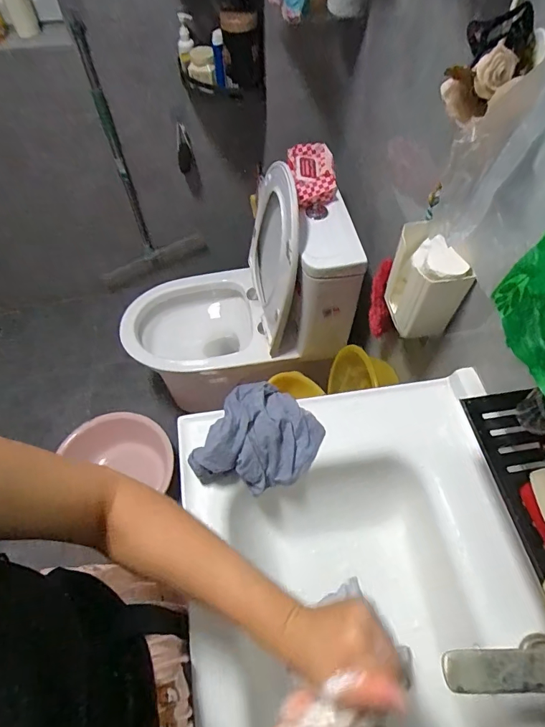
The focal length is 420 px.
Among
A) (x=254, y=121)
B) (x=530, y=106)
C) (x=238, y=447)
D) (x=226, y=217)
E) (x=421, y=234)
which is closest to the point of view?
(x=530, y=106)

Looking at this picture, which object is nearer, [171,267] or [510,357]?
[510,357]

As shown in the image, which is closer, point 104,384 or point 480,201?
point 480,201

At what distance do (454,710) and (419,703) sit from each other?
0.164ft

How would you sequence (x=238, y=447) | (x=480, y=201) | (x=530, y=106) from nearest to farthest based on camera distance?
(x=530, y=106)
(x=480, y=201)
(x=238, y=447)

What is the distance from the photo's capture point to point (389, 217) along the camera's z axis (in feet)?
4.331

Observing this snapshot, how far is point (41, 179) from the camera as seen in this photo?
53.27 inches

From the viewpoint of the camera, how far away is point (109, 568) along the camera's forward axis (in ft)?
1.680

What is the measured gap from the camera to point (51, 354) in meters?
1.726

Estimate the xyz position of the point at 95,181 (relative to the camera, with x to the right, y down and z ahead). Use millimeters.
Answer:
(-581, -595, 1389)

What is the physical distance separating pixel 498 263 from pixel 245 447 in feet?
1.333

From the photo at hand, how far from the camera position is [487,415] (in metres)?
0.551

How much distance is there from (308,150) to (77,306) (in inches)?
43.87

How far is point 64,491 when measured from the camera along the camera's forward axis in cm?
35.9

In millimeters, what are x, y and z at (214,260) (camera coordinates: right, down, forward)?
(-247, -435, 1797)

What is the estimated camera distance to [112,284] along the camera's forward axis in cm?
174.7

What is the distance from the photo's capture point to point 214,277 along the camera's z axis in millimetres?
1338

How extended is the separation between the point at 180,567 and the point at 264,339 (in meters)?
0.907

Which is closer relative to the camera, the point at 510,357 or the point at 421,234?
the point at 510,357

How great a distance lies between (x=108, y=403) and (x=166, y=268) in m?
0.614

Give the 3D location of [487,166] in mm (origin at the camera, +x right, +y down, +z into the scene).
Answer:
(183, -167, 361)

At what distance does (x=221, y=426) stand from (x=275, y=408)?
102 millimetres

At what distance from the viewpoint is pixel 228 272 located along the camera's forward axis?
1357mm
